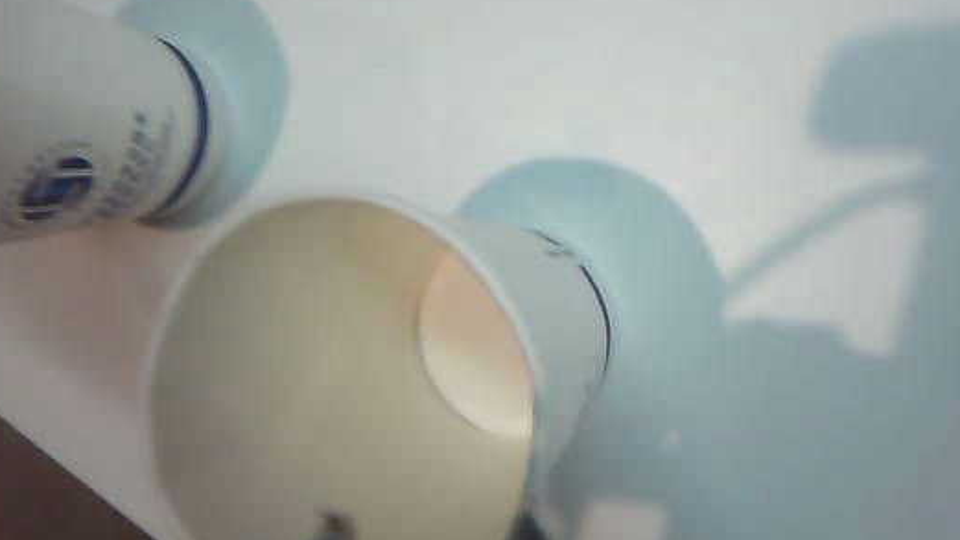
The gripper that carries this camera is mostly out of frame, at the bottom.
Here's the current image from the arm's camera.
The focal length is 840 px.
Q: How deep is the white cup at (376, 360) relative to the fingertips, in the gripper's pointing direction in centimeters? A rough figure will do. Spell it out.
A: nine centimetres
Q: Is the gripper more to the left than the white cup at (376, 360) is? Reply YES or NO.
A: NO
